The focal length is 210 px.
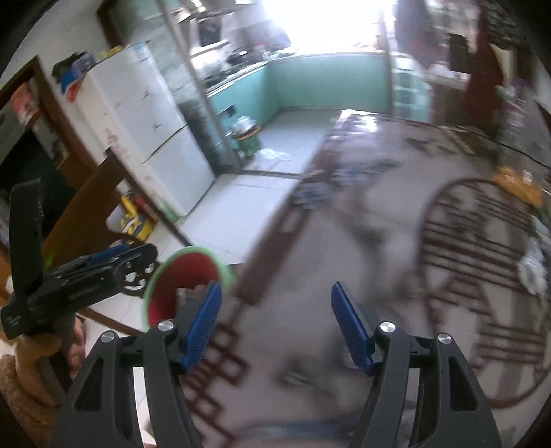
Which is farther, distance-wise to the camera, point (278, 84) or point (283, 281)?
point (278, 84)

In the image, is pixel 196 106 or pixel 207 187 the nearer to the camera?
pixel 196 106

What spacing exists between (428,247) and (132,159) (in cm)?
169.6

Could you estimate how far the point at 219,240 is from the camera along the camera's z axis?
1418 millimetres

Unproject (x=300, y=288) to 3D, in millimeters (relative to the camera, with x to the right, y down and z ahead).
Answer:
(32, 73, 271)

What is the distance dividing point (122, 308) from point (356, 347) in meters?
1.843

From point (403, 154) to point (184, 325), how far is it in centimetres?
47.7

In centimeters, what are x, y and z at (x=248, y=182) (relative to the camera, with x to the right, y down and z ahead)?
(-22.6, -41.6, 171.7)

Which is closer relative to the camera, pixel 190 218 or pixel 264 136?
pixel 190 218

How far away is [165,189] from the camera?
1.440 metres

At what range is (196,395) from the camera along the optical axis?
206mm

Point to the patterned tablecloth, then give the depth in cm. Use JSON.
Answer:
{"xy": [379, 241], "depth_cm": 27.8}

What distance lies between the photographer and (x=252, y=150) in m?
1.864

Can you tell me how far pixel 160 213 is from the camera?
1.813 ft

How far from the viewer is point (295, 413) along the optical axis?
0.568 ft

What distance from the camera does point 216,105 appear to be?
157.6 cm

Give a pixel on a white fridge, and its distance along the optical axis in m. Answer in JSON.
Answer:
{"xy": [145, 138], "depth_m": 1.156}

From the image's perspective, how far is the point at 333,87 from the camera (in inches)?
78.46

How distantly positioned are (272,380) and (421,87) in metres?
1.206
